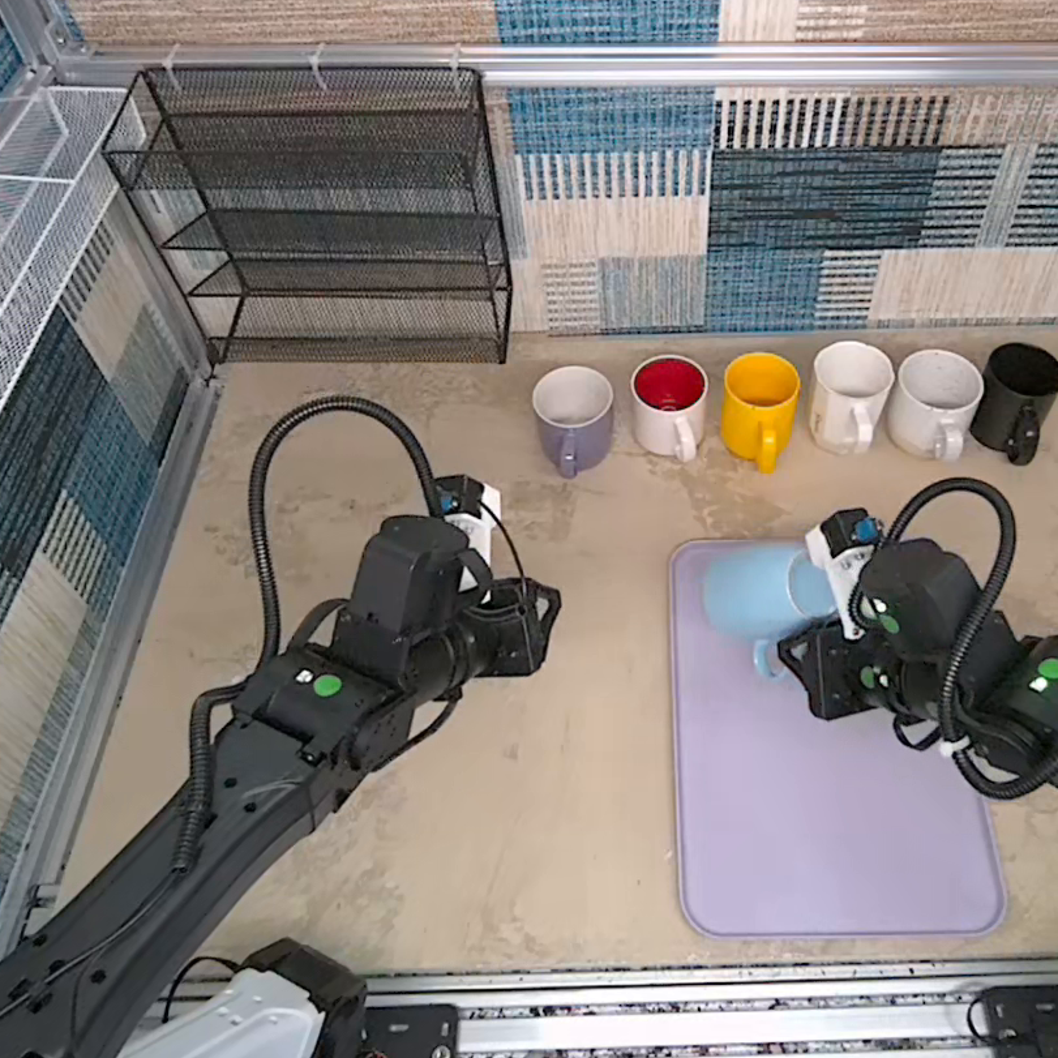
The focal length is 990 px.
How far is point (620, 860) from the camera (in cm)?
83.6
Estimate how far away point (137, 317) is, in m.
1.143
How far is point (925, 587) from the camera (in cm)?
60.4
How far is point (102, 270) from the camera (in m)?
1.072
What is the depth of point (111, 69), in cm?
94.6
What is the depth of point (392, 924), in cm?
81.9
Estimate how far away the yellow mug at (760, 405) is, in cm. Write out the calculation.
Edge pixels: (753, 461), (766, 349)
Real span ≈ 12.8 cm
Span in pixels = √((766 − 753)² + (461 − 349)²) = 113 px
Distance = focal length × real span / span in pixels = 990 × 12.8 / 113 = 112.1 cm
